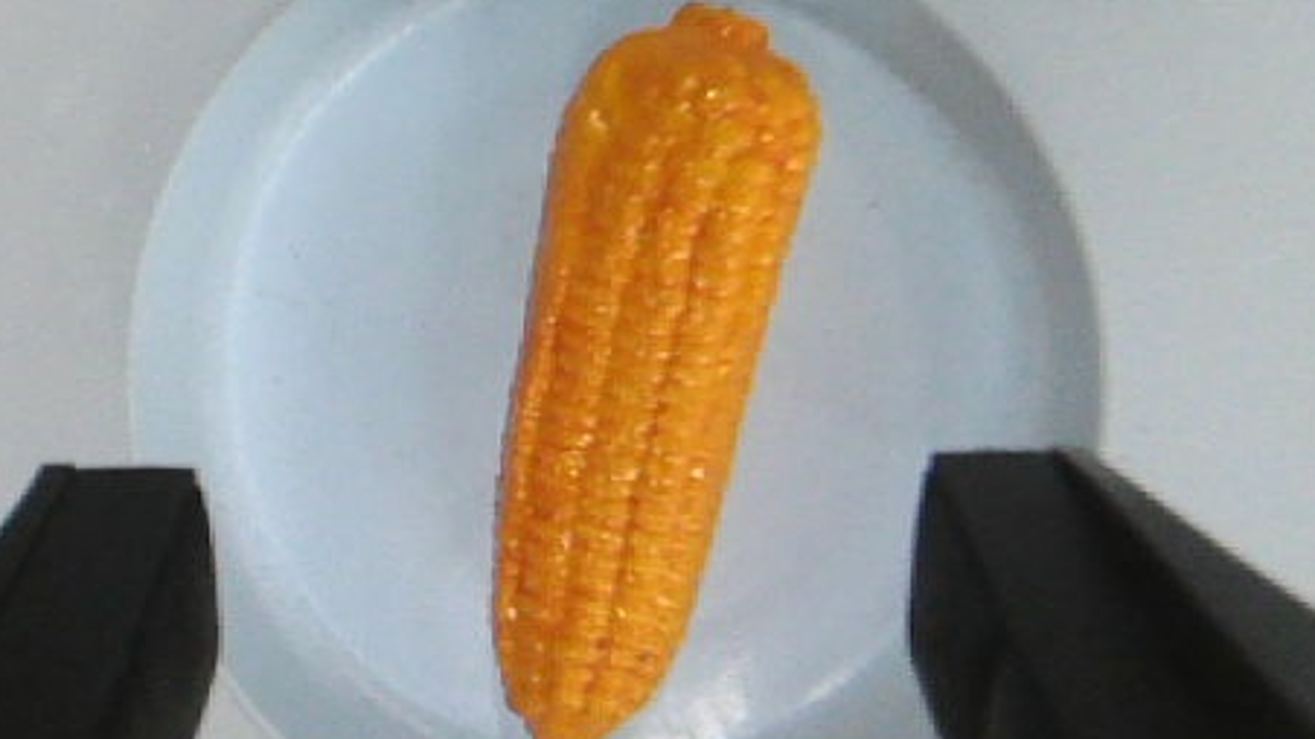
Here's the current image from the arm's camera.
Input: To hold on to the part of the plate near (341, 304) with a single half-width crop, which side should I cut away, right or left?
Output: right
Input: If you were moving the plate near (341, 304) instead, would you move it left or right, as the camera sees it, to put it dead centre?
Output: right
